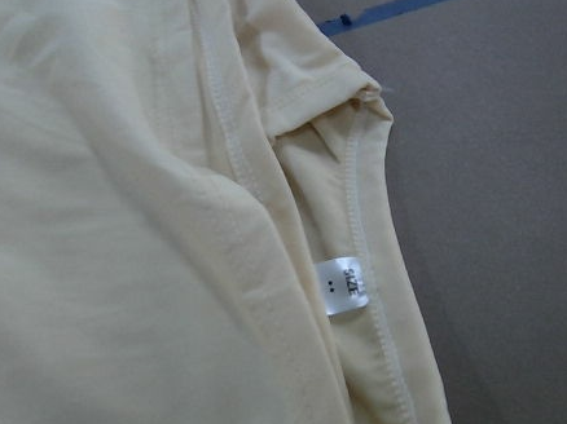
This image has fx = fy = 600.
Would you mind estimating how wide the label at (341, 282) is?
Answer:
1.5 cm
